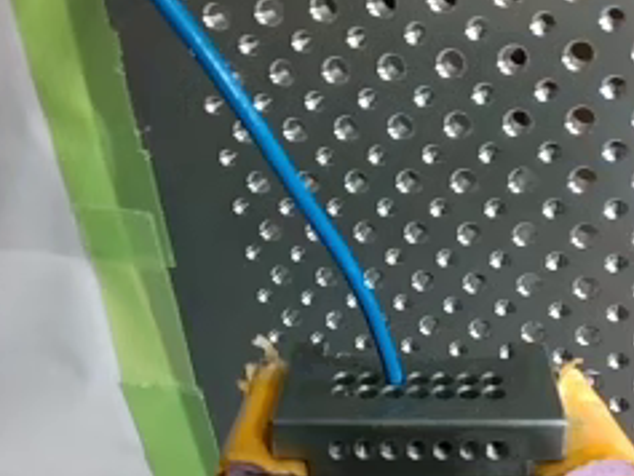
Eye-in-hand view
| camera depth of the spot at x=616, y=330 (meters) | 0.27 |
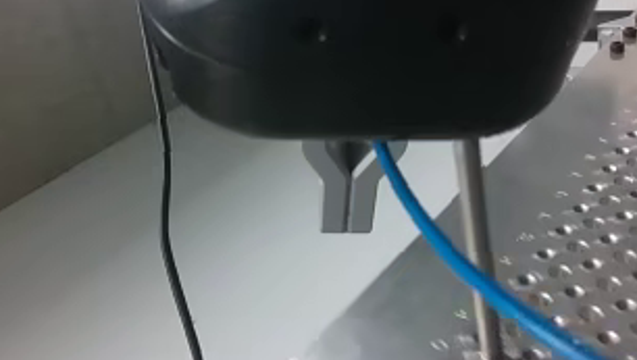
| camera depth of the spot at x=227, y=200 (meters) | 1.90 |
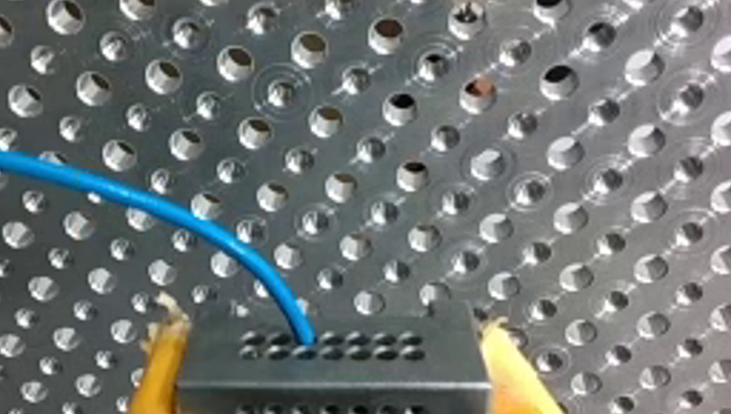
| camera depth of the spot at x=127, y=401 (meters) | 0.29 |
